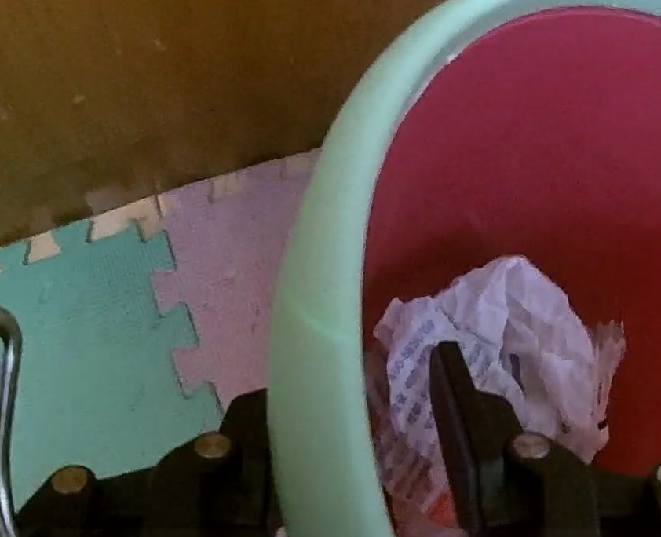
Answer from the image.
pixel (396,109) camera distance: 9 centimeters
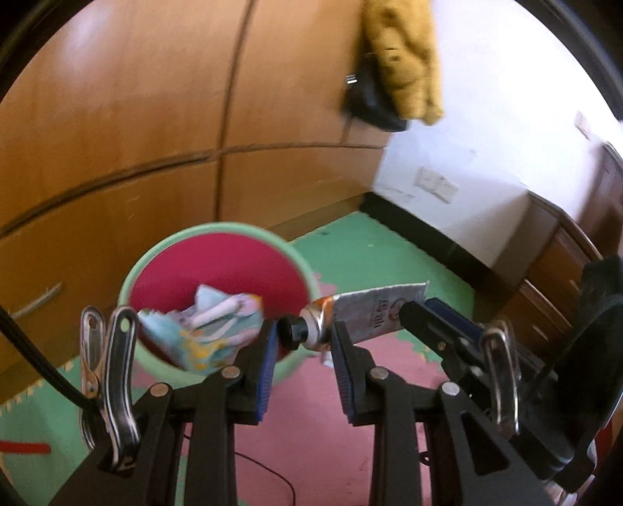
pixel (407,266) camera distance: 86 centimeters
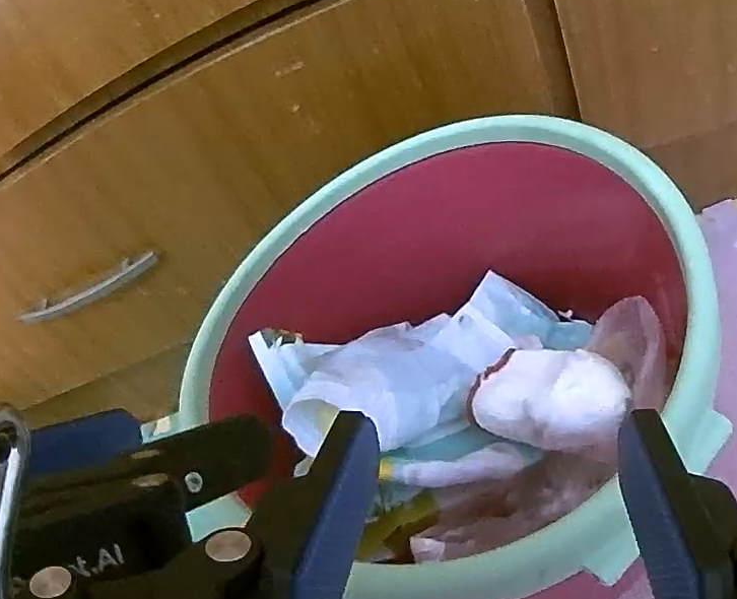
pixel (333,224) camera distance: 36 centimeters
